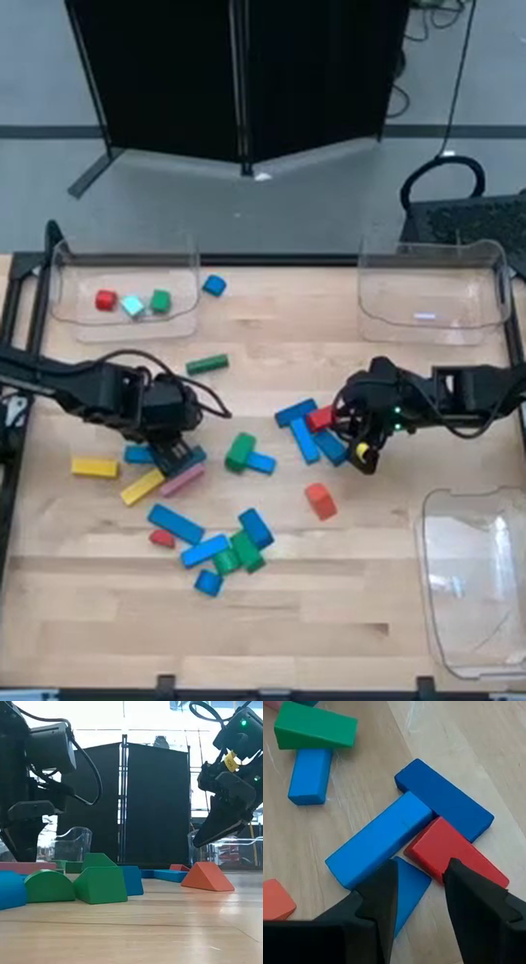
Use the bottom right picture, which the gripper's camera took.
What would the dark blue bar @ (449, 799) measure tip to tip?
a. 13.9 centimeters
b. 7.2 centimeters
b
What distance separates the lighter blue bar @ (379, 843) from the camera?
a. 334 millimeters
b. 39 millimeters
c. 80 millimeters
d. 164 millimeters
d
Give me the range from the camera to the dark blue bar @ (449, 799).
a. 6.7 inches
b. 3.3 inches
a
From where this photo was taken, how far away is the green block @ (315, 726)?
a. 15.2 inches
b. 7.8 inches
b
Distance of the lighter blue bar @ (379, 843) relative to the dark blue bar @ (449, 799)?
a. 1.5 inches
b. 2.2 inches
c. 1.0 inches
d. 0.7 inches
b
